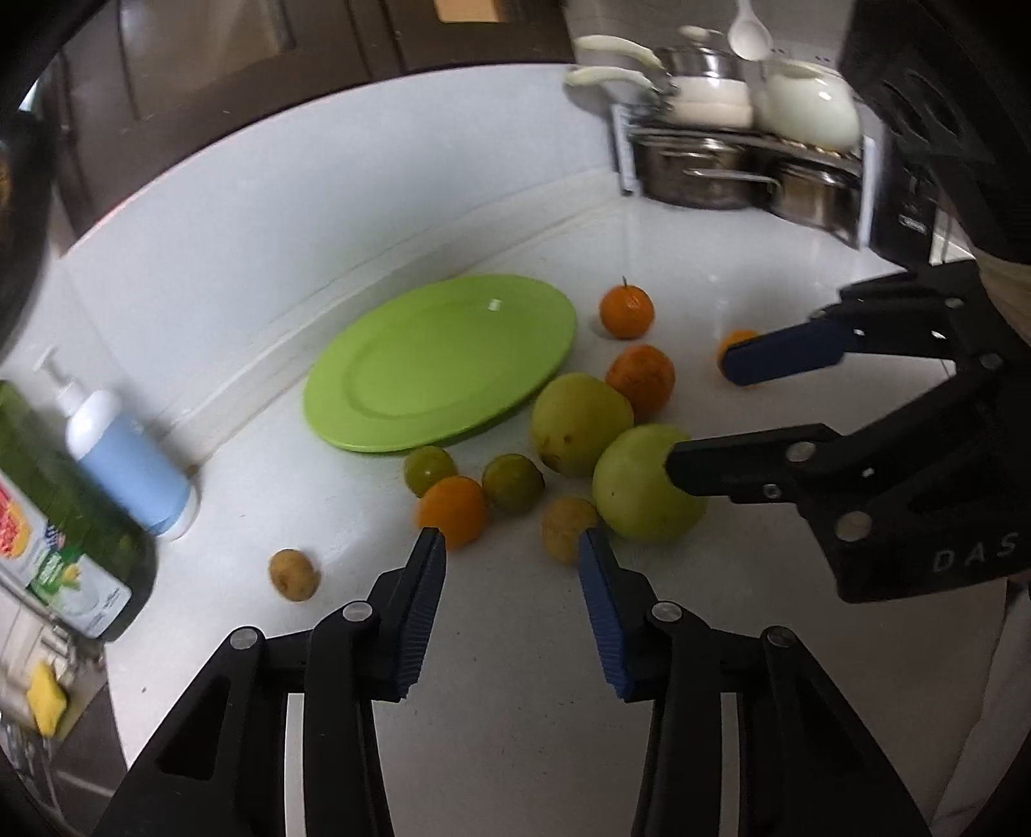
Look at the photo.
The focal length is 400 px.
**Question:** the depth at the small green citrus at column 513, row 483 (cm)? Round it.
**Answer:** 18

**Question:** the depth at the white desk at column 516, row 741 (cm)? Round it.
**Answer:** 12

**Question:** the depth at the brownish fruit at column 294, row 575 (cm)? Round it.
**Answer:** 17

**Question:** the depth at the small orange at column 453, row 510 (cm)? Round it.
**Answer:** 18

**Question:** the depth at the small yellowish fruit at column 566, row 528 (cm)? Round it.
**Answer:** 16

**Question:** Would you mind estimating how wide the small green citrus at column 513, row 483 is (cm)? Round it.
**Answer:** 3

